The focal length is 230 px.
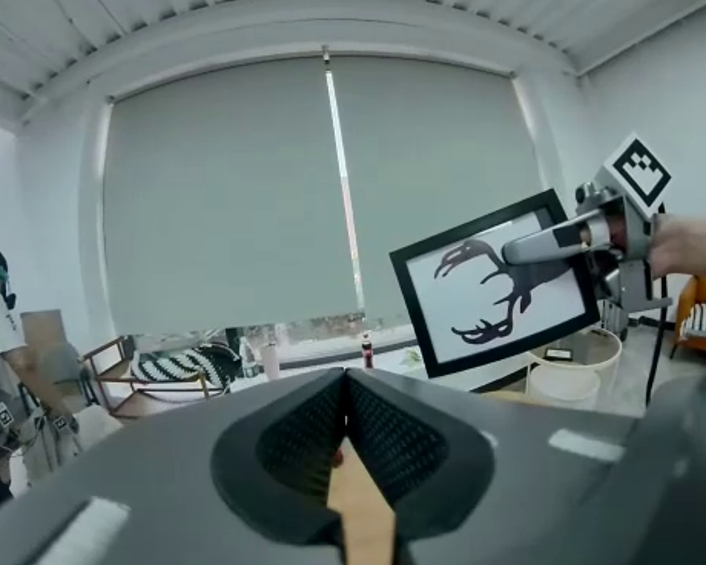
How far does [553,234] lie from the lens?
0.555ft

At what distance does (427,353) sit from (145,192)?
1.797 metres

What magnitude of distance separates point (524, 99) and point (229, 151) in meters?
2.496

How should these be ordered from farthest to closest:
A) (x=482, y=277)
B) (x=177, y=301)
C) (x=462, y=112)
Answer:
(x=462, y=112) → (x=177, y=301) → (x=482, y=277)

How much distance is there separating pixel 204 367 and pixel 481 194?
6.447 ft

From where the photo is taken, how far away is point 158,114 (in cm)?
105.8

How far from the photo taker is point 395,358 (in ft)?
4.857

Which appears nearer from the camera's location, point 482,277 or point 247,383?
point 482,277

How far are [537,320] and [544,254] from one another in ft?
0.257

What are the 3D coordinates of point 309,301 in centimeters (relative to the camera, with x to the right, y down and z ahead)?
(-26.2, 11.7, 137.4)

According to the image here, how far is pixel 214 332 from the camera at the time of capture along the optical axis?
53.33 inches

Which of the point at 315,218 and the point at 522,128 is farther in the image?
the point at 522,128

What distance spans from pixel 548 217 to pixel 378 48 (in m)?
1.869

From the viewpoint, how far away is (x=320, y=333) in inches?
63.44

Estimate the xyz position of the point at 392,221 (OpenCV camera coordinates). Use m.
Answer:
(0.245, -0.376, 1.395)

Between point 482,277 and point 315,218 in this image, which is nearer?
point 482,277

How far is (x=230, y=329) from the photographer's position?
1357 mm

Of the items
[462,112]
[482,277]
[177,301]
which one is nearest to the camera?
[482,277]

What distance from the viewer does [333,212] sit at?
133.4 centimetres

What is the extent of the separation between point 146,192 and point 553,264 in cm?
188.5

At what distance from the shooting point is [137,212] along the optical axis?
3.714ft

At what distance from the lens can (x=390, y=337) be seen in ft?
5.406

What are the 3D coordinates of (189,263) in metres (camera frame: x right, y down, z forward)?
(-0.996, -0.101, 1.234)
